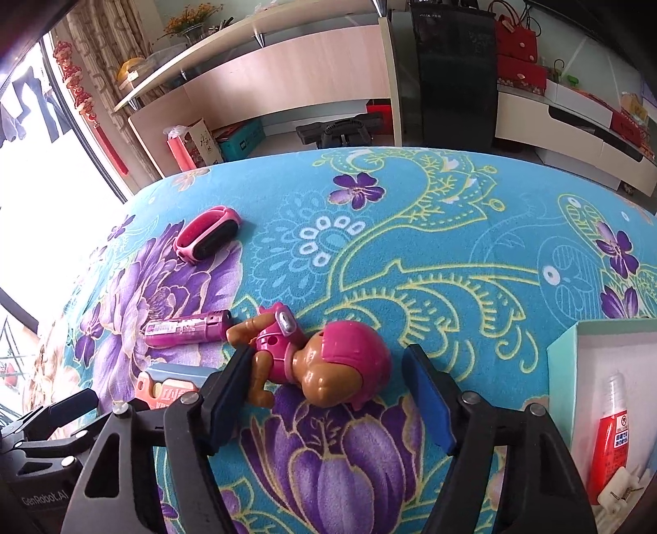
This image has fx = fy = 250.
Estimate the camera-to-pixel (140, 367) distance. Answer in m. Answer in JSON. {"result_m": 0.147}
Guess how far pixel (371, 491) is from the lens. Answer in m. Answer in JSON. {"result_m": 0.085}
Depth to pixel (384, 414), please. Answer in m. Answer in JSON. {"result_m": 0.107}
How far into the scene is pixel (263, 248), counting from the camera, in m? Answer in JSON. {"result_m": 0.181}
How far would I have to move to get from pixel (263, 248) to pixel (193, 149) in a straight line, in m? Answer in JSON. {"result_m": 1.237}
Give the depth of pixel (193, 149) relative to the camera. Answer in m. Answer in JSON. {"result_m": 1.020}
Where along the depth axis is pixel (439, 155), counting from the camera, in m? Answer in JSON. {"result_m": 0.195}
